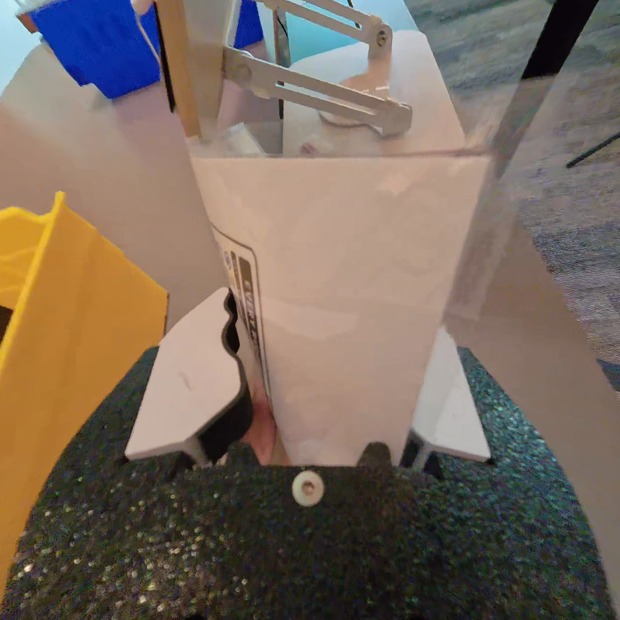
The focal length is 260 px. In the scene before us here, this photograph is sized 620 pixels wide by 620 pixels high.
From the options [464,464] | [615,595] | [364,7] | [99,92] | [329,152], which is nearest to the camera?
[464,464]

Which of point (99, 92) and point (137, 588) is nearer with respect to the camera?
point (137, 588)

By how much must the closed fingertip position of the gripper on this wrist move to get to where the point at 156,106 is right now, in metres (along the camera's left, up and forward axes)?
(0.222, 0.285, 0.234)

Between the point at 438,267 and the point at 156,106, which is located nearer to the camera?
the point at 438,267

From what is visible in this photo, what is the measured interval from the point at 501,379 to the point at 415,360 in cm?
13.6

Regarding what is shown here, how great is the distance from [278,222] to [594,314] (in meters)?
1.112

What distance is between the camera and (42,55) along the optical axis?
22.56 inches

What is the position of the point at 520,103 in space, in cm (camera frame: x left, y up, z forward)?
(-36.0, 35.4, 44.5)

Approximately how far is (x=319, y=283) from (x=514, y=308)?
0.553 ft

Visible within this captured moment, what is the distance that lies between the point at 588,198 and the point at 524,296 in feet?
3.879

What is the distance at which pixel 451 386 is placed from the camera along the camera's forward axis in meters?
0.074

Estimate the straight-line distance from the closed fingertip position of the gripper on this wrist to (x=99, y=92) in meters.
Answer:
0.580

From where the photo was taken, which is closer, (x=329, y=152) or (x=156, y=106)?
(x=329, y=152)

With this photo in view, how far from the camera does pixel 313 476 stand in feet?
0.168

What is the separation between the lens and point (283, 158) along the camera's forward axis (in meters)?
0.055

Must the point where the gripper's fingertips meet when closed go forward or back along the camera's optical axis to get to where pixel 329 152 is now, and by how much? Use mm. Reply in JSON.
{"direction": "forward", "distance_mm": 113}

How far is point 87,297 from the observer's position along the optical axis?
155 mm

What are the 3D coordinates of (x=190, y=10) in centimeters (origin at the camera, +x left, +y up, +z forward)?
(4.8, 12.1, 10.5)

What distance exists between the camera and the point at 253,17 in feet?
1.180

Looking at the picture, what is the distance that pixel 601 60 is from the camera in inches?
44.72

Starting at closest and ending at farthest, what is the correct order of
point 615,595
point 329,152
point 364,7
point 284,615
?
point 284,615
point 615,595
point 329,152
point 364,7

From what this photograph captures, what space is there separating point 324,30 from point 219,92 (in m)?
0.298

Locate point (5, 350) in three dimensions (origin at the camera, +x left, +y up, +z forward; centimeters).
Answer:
(13.1, -1.7, 11.2)

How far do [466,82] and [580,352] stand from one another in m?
1.701

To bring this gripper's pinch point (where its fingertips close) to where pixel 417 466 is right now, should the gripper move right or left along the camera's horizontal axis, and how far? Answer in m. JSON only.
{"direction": "right", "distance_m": 0.027}

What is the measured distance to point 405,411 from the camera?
0.064 metres

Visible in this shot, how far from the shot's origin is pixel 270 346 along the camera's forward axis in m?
0.084
